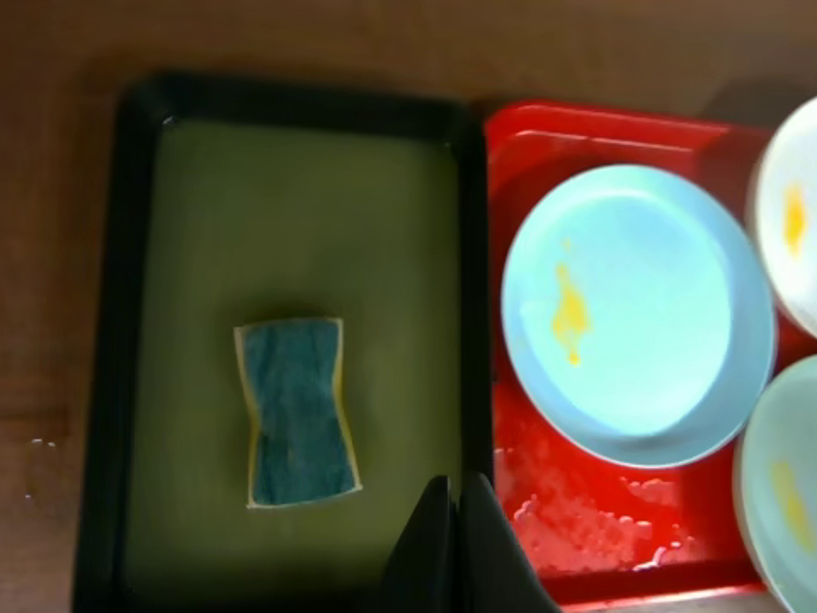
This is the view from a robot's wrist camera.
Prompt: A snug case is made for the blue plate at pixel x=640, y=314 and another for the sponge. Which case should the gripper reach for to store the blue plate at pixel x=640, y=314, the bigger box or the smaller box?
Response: the bigger box

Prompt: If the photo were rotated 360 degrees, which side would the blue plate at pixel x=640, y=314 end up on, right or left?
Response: right

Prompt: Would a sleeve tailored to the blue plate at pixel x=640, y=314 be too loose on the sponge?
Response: yes

